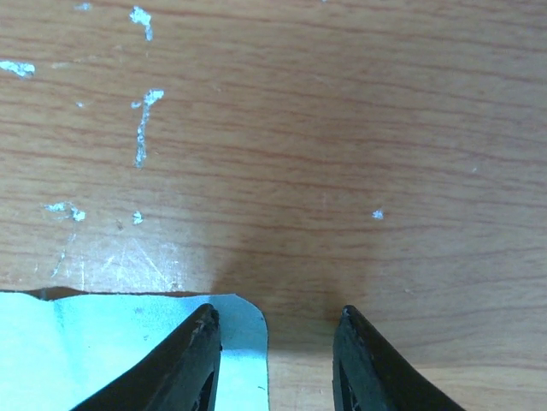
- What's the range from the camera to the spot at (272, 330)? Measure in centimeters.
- 9.8 centimeters, roughly.
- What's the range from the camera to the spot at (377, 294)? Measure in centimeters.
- 9.4 centimeters, roughly.
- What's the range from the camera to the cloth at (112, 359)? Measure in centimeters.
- 10.2 centimeters, roughly.
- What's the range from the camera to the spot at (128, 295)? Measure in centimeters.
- 9.7 centimeters, roughly.
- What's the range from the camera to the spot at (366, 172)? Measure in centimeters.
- 8.5 centimeters, roughly.
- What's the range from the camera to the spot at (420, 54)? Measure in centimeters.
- 7.8 centimeters, roughly.
